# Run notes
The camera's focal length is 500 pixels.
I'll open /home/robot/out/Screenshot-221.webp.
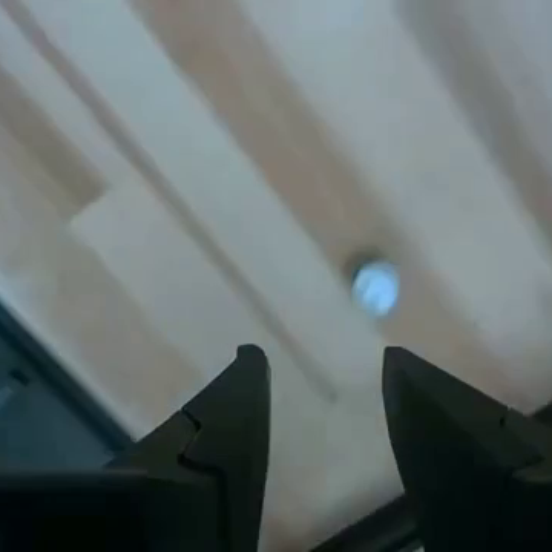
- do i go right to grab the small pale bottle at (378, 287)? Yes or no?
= Yes
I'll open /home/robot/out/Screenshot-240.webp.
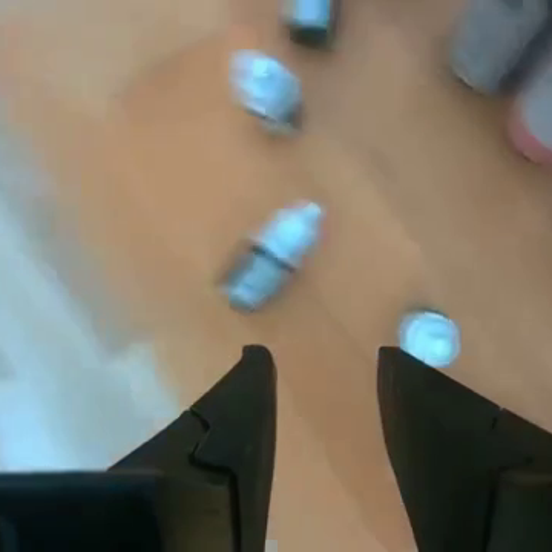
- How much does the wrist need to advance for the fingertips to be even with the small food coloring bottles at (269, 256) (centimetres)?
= 8.1
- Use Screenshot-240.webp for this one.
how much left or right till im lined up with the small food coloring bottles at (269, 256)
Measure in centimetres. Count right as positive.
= -1.5
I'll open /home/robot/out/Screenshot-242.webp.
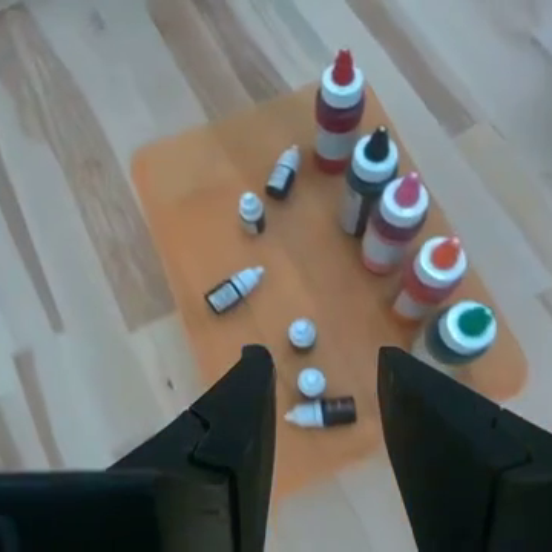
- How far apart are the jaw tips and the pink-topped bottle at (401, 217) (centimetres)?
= 20.7
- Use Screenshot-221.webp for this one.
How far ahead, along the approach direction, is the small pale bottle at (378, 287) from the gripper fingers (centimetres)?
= 10.6
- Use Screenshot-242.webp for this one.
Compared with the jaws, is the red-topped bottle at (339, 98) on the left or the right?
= right
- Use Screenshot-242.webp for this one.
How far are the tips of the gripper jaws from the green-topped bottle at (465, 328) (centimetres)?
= 19.0
